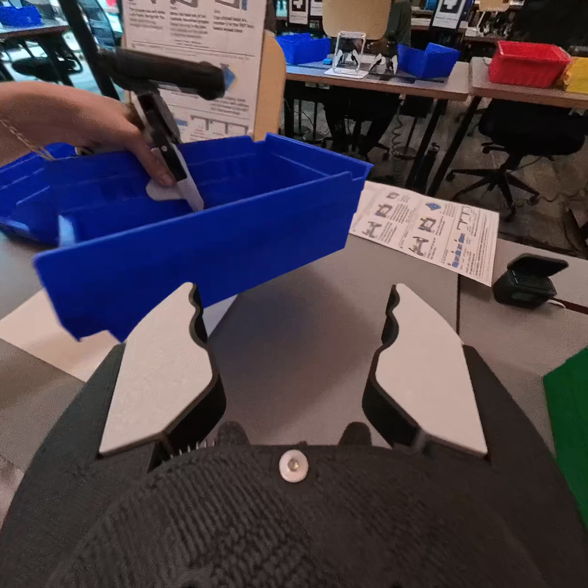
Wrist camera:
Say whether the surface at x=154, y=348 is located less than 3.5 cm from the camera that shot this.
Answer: no
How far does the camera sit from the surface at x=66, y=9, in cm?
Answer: That's 70.7 cm.
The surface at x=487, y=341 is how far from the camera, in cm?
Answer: The camera is 43.3 cm from the surface at x=487, y=341.
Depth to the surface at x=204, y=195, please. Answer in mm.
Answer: 366 mm or so.
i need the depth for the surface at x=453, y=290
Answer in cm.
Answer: Maybe 45.4 cm.
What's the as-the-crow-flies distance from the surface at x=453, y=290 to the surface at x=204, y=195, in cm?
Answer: I get 45.7 cm.
